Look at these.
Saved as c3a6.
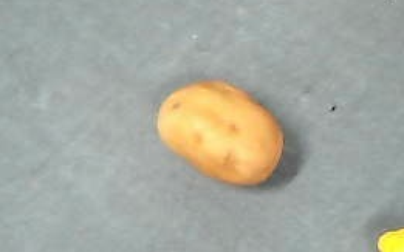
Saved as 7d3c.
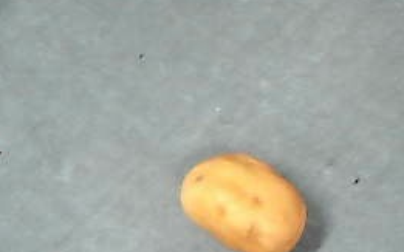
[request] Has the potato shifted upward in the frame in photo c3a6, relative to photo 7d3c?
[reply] yes
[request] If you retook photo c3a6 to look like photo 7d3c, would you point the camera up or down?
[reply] up
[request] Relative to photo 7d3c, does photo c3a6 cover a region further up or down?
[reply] down
